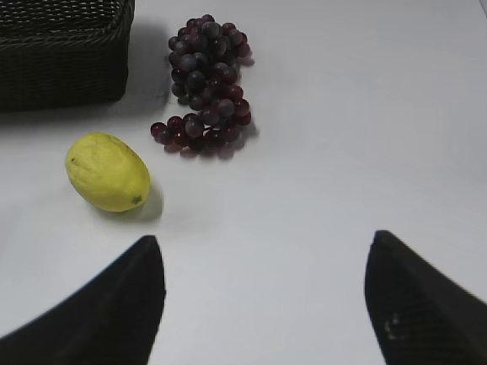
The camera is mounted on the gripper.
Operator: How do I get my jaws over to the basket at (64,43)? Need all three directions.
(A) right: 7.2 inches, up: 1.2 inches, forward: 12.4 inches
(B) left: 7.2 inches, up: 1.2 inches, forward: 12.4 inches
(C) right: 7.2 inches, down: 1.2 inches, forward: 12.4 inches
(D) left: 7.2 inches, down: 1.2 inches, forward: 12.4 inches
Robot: (B) left: 7.2 inches, up: 1.2 inches, forward: 12.4 inches
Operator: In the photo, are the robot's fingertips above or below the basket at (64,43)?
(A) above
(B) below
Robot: (B) below
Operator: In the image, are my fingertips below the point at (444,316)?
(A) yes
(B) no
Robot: (B) no
